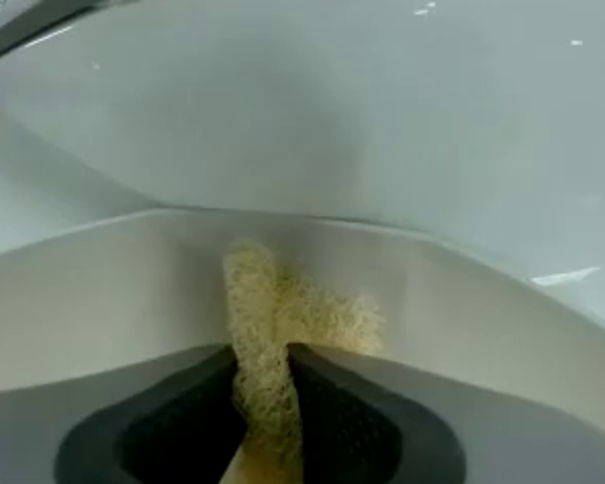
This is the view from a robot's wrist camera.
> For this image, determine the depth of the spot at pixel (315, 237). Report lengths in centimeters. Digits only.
12.6
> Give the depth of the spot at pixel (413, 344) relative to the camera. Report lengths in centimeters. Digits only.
12.9
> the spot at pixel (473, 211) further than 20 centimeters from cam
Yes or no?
No.
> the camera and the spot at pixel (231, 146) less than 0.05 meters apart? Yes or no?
No.
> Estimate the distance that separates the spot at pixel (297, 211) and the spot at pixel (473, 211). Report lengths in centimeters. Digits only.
6.8
